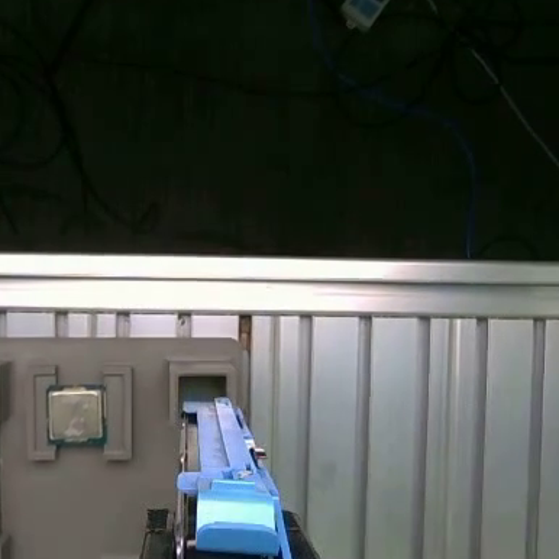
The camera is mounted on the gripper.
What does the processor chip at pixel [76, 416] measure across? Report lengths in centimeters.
About 3.4 cm.
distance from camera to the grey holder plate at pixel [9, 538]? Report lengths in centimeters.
About 36.3 cm.
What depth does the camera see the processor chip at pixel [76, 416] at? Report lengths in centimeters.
About 35.2 cm.
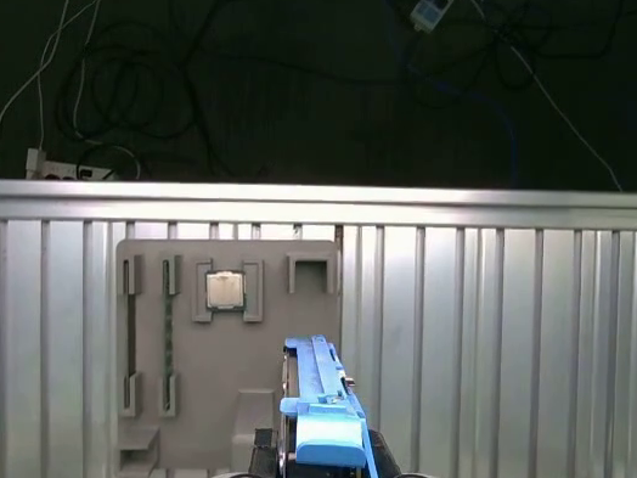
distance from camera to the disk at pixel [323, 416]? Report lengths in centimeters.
About 13.5 cm.
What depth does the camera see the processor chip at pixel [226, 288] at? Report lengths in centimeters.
About 43.9 cm.
